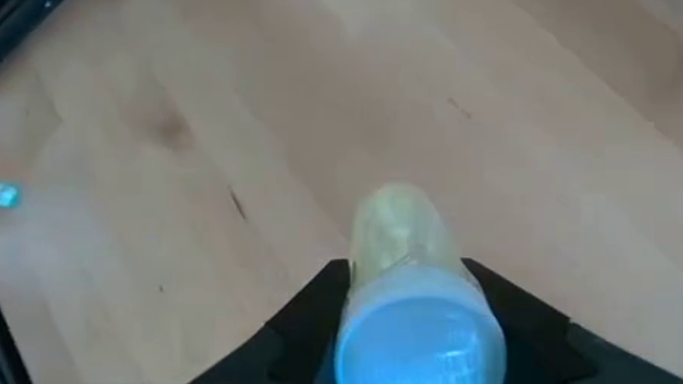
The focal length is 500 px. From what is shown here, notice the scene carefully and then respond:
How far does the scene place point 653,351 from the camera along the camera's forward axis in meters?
0.258

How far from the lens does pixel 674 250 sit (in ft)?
0.865

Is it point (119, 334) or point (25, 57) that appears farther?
point (25, 57)

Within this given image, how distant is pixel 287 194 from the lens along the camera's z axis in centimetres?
35.6

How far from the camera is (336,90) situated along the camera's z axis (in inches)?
14.09

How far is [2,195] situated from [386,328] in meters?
0.478

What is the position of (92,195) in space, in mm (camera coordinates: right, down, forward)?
(-209, 3, 421)

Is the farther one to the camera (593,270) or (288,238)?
(288,238)

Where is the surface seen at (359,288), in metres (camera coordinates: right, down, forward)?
(0.003, 0.016, 0.080)

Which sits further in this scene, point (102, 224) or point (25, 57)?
point (25, 57)

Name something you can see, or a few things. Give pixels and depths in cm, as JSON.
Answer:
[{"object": "yellowish bottle", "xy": [398, 256], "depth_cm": 8.4}]

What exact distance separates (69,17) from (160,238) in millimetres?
247

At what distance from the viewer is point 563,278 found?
0.281m

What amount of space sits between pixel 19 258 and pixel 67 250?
57 millimetres

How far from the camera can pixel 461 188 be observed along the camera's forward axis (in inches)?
12.29

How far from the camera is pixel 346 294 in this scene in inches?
3.30

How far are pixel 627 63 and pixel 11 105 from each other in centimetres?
52.2

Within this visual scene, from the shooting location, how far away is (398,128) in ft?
1.098
